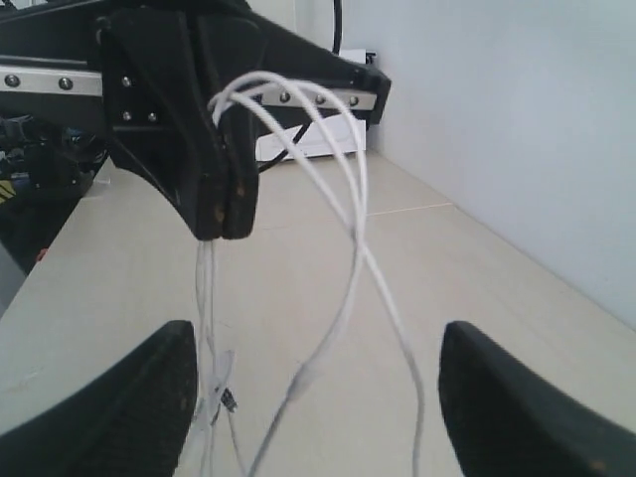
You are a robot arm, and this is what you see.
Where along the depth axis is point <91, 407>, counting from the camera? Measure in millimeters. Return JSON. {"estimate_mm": 78}
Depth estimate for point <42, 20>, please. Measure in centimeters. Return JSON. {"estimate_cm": 14.2}
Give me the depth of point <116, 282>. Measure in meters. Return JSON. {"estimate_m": 0.710}
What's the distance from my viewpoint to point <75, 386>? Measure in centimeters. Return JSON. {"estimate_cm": 51.0}
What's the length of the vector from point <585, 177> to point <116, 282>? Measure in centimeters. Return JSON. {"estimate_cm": 62.6}
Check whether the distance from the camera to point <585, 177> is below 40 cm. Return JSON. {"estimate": false}
